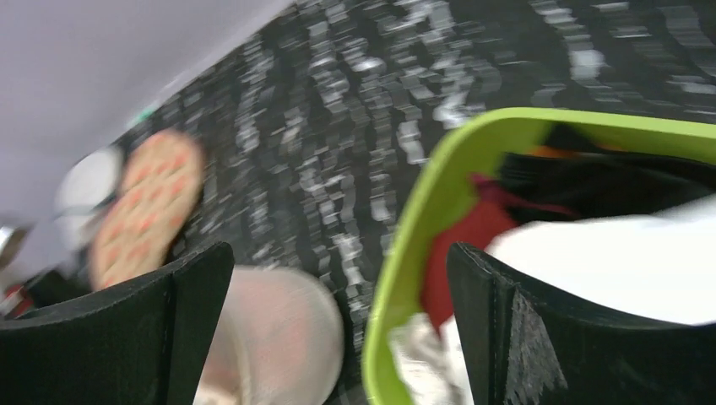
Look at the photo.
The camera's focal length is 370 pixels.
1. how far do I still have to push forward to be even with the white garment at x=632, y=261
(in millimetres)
Approx. 19 millimetres.
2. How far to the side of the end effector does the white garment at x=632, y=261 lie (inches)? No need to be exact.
Right 6 inches.
